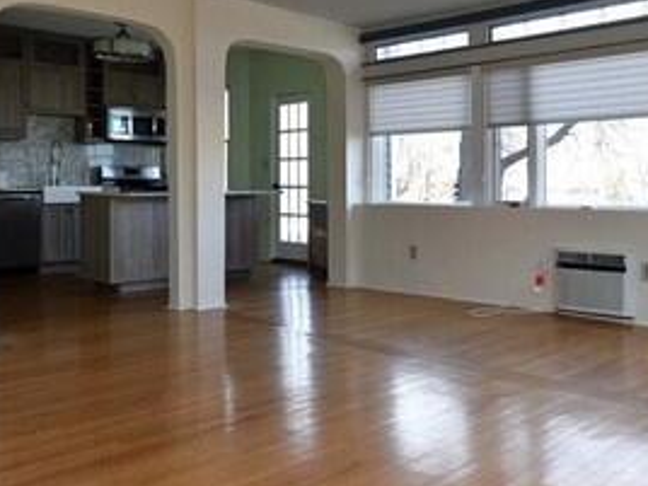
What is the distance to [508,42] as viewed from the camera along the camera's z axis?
5514 millimetres

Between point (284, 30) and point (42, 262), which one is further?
point (42, 262)

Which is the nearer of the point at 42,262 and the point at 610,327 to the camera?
the point at 610,327

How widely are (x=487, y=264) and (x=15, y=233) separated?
5304 millimetres

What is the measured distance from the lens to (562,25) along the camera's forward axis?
5.23m

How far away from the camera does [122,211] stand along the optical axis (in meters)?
6.83

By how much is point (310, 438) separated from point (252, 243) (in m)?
4.94

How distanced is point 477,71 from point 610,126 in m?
1.31

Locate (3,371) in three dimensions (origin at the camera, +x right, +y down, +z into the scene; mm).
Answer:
(-1701, 681, 4216)

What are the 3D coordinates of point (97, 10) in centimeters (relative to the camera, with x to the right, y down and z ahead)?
(-159, -171, 526)

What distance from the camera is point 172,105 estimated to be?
19.0 feet

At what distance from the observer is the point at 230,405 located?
3374 mm

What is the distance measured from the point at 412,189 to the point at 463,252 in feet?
3.33

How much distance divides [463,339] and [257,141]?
19.1ft

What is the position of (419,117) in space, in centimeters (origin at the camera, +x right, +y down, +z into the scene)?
(93, -120, 636)

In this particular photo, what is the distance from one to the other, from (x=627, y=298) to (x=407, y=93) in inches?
113

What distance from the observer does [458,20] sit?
5952 millimetres

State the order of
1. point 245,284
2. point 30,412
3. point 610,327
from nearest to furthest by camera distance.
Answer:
point 30,412
point 610,327
point 245,284

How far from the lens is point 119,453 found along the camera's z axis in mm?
2842

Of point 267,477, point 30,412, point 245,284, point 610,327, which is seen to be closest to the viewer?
point 267,477

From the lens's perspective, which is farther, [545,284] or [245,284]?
[245,284]

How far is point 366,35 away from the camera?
6807mm

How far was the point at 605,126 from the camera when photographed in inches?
198
